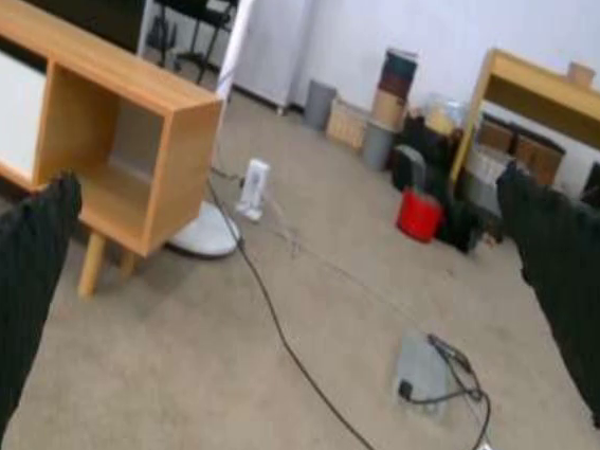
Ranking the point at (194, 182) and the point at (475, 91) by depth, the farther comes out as the point at (475, 91).
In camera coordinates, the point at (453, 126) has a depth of 3.33 metres.
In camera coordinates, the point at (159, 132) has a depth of 1.36 metres.
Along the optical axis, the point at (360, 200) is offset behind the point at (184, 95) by 1.66 metres.
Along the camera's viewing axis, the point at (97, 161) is 1.34 metres out.
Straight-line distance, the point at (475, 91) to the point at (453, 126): 0.33 metres.
